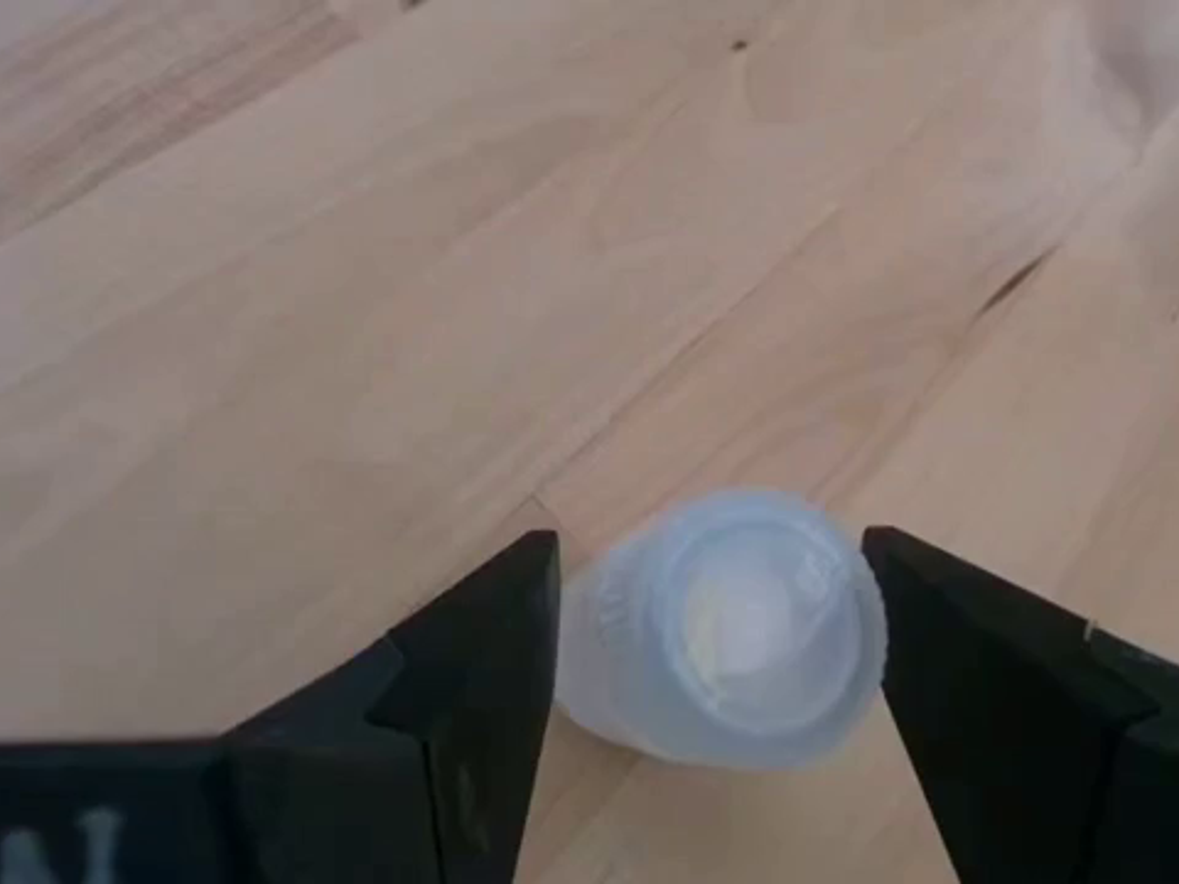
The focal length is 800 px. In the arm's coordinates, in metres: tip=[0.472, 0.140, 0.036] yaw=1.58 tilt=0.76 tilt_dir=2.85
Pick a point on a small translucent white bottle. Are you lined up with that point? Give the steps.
Small translucent white bottle: at (715, 624)
Where the gripper would land, going straight down: (725, 571)
Gap right in the image ≈ -0.007 m
Gap up in the image ≈ -0.009 m
Image right, in the arm's axes = (cos(yaw), sin(yaw)) = (cos(1.58), sin(1.58)) = (-0.009, 1.000)
Image up, in the arm's axes = (-sin(yaw), cos(yaw)) = (-1.000, -0.009)
Move = gap right × image right + gap up × image up = -0.007 × (-0.009, 1.000) + (-0.009) × (-1.000, -0.009) = (0.009, -0.007) m
Target = tip + move = (0.472, 0.140) + (0.009, -0.007) = (0.481, 0.133) m
Length of the move = √(0.009² + (-0.007)²) = 0.011 m
Lined up (within 0.02 m)? 0.011 < 0.02, so yes
